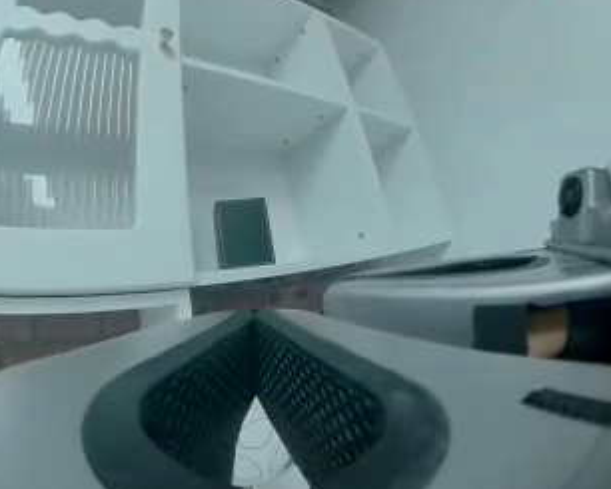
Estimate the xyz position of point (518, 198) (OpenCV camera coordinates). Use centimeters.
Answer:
(69.3, -11.3, 90.8)

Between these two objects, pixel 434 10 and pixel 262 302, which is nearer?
pixel 262 302

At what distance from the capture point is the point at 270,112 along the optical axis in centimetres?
56.2

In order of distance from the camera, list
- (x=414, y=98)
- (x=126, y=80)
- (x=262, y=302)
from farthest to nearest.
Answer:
(x=414, y=98)
(x=262, y=302)
(x=126, y=80)

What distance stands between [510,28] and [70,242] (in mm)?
1299

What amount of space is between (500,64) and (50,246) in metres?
1.259

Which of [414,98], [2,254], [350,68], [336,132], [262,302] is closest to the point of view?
[2,254]

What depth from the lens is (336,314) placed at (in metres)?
0.119

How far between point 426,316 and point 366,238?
0.538 m

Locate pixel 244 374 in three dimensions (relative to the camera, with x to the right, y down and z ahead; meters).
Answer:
(-0.020, 0.048, 0.108)

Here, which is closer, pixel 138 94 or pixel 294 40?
pixel 138 94

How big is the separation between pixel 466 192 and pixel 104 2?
3.793 ft

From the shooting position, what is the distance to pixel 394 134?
797 mm

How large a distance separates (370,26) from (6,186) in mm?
1500

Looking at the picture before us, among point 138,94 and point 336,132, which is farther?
point 336,132

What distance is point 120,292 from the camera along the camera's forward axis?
0.268m

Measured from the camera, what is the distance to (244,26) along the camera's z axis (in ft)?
2.061

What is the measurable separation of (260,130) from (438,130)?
30.12 inches

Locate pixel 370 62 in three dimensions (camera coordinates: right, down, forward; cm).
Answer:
(23.0, -56.7, 85.5)

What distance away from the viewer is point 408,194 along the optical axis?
2.714ft

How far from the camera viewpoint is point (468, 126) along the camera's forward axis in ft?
3.219

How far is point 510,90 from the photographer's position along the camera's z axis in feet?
2.794

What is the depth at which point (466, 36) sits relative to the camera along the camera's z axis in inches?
35.50
